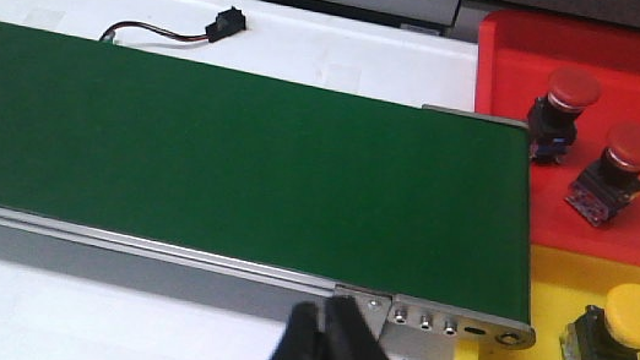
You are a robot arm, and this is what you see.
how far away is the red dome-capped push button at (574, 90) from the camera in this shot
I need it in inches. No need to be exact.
It's 17 inches away.
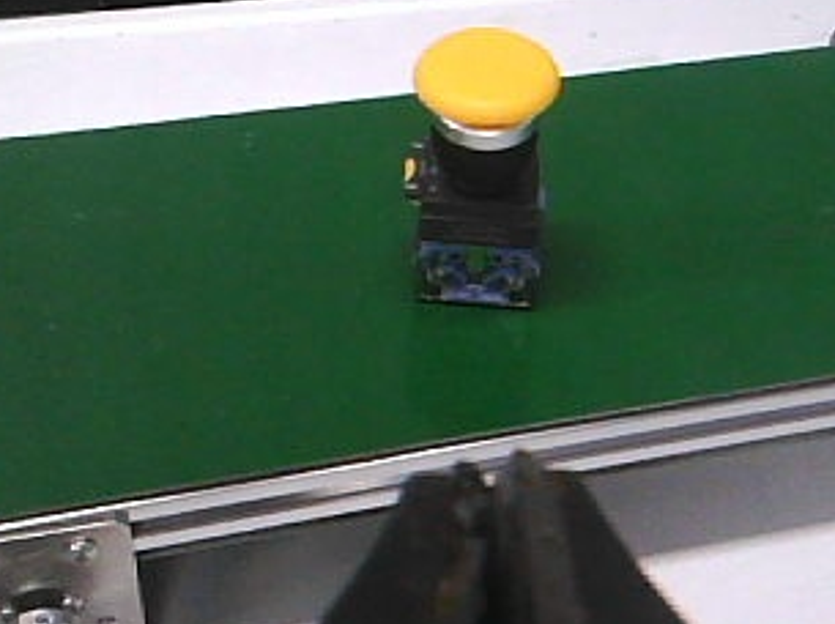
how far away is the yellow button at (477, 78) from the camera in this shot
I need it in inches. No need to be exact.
It's 13 inches away.
